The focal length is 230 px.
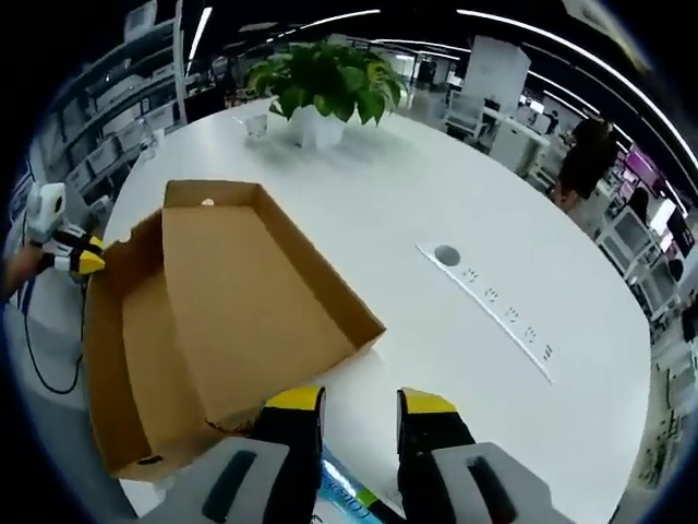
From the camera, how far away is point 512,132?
1.843 meters

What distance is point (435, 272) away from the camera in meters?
0.302

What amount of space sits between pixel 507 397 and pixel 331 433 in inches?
7.82

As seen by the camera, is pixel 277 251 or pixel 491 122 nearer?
pixel 277 251

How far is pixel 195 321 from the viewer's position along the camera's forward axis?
153 millimetres

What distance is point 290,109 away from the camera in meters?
0.346

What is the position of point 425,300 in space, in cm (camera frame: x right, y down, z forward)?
(8.1, 2.5, 27.4)

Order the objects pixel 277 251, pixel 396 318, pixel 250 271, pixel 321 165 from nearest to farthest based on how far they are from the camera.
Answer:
pixel 250 271 < pixel 396 318 < pixel 277 251 < pixel 321 165

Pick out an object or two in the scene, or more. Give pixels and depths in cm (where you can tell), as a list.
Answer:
- socket strip (497,306): 27.7 cm
- blue pack (347,488)

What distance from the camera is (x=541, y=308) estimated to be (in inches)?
11.03

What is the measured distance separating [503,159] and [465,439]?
3099 mm

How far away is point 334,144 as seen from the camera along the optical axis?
1.770 feet

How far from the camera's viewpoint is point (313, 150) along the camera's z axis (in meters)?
0.511

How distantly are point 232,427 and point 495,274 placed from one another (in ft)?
1.207

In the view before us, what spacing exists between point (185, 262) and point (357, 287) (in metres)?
0.198

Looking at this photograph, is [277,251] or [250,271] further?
[277,251]

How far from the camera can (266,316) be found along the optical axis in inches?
7.87

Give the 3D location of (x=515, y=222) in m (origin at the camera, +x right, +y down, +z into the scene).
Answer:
(0.342, -0.128, 0.412)
